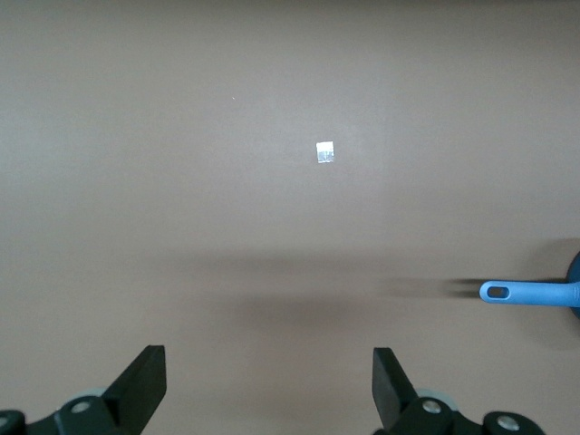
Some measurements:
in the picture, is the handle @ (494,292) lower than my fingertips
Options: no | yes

no

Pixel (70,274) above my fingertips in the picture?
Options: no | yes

yes

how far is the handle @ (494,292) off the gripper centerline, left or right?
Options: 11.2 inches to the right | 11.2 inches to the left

11.2 inches to the right

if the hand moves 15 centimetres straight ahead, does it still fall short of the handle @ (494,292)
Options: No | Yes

Yes

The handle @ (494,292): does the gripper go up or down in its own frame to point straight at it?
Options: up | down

down

